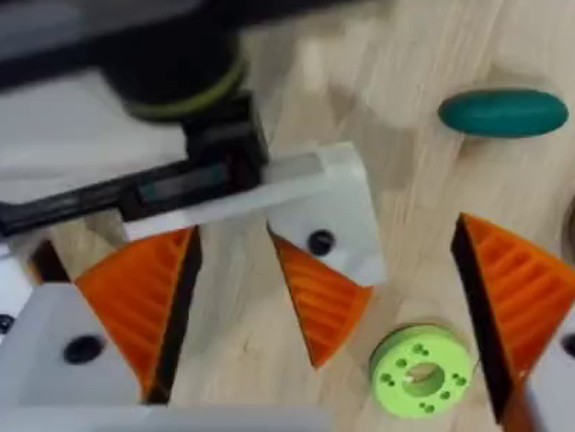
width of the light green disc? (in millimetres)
About 89 mm
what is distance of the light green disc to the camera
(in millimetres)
About 465 mm
